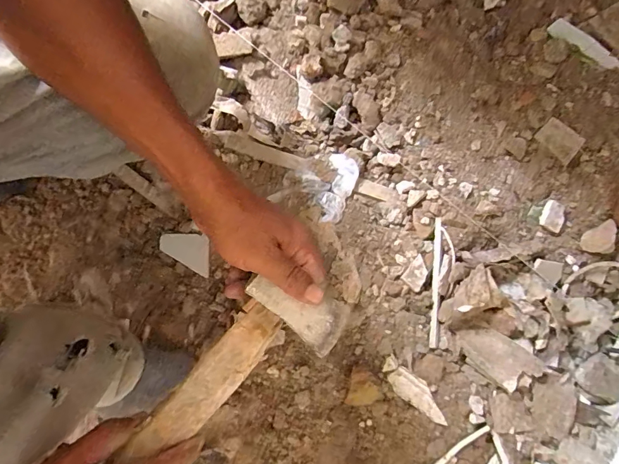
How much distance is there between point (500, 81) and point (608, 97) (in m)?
0.143

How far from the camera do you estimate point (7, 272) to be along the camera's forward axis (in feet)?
1.804

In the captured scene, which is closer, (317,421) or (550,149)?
(317,421)

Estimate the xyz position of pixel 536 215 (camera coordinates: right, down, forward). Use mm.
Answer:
(291, -21, 544)

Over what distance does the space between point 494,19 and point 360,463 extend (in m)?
0.623

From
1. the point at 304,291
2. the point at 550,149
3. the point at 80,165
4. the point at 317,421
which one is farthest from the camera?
the point at 550,149

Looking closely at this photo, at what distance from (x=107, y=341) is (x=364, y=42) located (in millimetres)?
504

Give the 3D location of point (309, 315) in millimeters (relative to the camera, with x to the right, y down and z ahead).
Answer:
(0, 67, 341)

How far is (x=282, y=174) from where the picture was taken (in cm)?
58.0

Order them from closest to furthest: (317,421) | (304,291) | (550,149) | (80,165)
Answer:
(304,291) < (80,165) < (317,421) < (550,149)

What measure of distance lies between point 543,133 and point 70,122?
0.561 metres

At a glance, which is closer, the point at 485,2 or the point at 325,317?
the point at 325,317

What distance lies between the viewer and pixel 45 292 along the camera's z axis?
21.61 inches

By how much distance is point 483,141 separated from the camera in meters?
0.570

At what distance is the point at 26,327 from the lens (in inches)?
15.57

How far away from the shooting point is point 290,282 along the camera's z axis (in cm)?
33.4

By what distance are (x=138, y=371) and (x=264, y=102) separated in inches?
15.49

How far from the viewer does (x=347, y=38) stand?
0.587 metres

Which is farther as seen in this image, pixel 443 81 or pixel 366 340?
pixel 443 81

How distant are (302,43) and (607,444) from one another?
0.653 m

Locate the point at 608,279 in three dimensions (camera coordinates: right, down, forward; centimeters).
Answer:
(38.7, 6.1, 54.9)

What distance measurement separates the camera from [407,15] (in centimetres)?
60.2

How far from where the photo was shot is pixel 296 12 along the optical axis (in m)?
0.622
